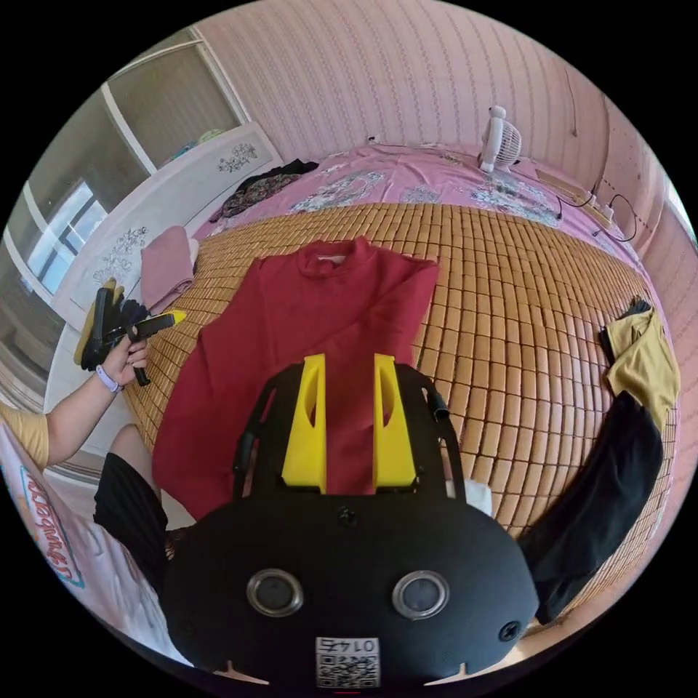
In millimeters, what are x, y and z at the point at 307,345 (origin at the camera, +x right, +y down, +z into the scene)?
(-62, -15, 277)

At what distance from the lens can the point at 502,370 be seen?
20.1 cm

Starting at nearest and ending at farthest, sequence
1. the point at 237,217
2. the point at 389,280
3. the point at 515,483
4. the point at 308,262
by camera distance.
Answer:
the point at 515,483, the point at 389,280, the point at 308,262, the point at 237,217

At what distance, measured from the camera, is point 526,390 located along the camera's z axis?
0.183 meters

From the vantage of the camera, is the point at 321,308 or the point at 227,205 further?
the point at 227,205

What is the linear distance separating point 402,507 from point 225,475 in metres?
0.286

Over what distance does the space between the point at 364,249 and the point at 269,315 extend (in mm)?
199

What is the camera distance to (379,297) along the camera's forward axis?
0.279 meters

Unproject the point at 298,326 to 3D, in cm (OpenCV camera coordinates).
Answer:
(-8.1, -4.5, 29.7)

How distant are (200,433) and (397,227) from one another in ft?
1.717

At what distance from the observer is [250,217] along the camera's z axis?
2.164ft

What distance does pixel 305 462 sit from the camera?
62mm

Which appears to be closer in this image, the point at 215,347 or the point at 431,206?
the point at 215,347

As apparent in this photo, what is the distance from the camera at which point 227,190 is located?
33.88 inches

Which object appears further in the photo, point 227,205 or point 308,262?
point 227,205

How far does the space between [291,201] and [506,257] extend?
0.728 m

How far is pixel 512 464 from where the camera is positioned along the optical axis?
0.508 ft

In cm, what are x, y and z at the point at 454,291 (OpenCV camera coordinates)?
(15.0, -9.5, 26.6)

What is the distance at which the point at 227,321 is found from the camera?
1.095 ft

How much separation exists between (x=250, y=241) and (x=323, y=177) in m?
0.497

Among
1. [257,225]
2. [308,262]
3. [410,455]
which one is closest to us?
[410,455]

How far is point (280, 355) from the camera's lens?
0.279 m
